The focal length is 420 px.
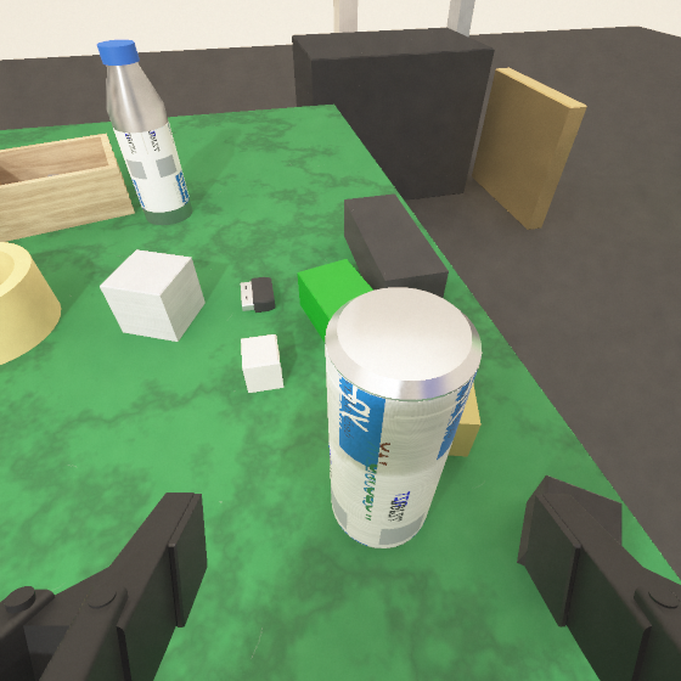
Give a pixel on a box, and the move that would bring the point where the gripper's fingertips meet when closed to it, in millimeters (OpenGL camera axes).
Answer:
(328, 291), offset (-16, 90, -196)

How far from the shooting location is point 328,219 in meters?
0.456

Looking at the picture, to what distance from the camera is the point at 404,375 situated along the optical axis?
128 mm

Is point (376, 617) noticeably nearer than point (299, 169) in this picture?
Yes

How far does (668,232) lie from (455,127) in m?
0.917

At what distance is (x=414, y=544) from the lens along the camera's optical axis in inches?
8.70

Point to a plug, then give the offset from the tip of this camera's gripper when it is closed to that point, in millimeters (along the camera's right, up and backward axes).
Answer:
(258, 294), offset (-75, 91, -228)

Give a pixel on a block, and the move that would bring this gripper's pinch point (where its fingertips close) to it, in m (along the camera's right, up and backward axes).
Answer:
[262, 362], offset (-0.059, 0.039, -0.155)

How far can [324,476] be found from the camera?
0.813ft

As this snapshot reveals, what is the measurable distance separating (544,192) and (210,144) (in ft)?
4.388

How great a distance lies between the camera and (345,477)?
0.178m

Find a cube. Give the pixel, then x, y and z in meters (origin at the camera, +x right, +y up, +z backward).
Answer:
(155,294), at (-0.129, 0.032, -0.293)

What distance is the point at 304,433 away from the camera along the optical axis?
0.880 feet

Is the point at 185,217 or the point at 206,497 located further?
the point at 185,217

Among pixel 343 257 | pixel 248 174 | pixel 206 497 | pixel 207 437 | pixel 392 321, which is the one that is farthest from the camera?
pixel 248 174

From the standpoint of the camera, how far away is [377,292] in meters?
0.155

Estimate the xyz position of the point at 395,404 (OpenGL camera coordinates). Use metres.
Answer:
(0.017, -0.019, -0.128)

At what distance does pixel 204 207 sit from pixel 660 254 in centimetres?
168.5

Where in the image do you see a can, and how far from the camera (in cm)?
(394, 407), 13.0 cm

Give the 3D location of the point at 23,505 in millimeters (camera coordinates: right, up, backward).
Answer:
(-177, -92, -236)

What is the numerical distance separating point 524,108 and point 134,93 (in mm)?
1579

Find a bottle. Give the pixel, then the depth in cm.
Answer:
[144,135], 38.5 cm

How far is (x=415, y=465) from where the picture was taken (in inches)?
6.11
